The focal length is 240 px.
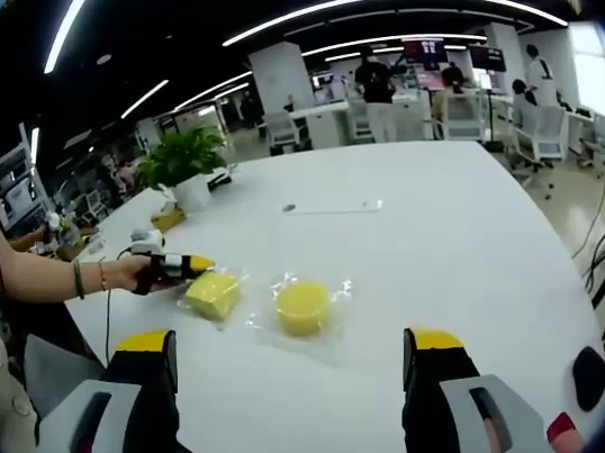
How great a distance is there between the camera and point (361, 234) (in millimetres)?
482

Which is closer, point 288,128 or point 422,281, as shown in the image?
point 422,281

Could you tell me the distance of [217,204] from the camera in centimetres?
85.9

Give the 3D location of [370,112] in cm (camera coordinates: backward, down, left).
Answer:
(-251.7, -134.2, -82.1)

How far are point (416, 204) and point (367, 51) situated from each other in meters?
2.610

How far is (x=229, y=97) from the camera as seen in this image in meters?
4.674

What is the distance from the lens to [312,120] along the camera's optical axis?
302.0cm

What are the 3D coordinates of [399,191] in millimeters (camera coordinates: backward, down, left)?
(-589, -92, -258)

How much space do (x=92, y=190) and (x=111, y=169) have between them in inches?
26.52

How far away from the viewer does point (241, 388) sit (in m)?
0.254

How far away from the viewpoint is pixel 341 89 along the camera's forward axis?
16.154ft

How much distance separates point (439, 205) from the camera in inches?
19.44

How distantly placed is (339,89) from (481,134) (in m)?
3.965

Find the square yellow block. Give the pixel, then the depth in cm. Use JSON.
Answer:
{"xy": [213, 293], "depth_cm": 37.3}

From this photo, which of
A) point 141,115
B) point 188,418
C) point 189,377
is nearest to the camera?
point 188,418

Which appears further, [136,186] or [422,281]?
[136,186]

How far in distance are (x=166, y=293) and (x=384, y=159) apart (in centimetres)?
81.8

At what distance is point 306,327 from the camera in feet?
1.016
